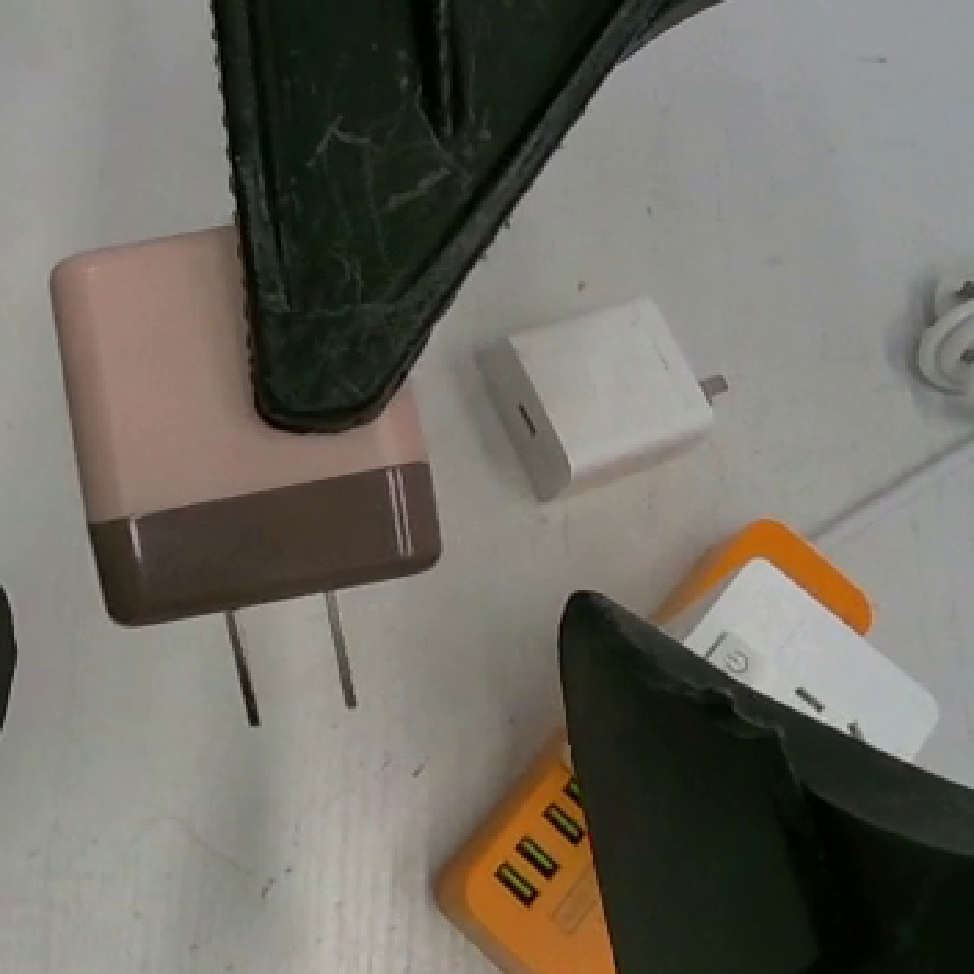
For the pink square two-prong plug adapter to be centred across the width of the image, it must move to the right.
Horizontally in the image, the pink square two-prong plug adapter is, relative to the small white cube charger, to the left.
The depth of the small white cube charger relative to the pink square two-prong plug adapter, from the camera's perspective: farther.
